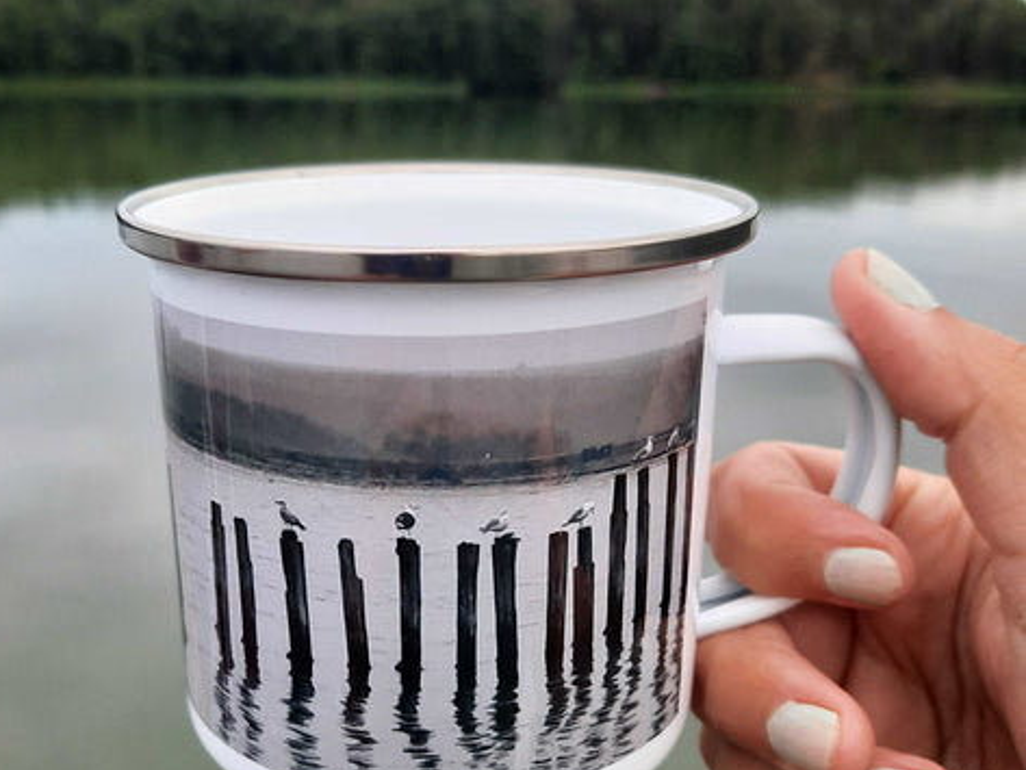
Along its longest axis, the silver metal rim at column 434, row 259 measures 3.0 inches.
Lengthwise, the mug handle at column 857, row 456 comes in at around 2.0 inches.
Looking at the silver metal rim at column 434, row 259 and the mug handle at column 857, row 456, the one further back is the mug handle.
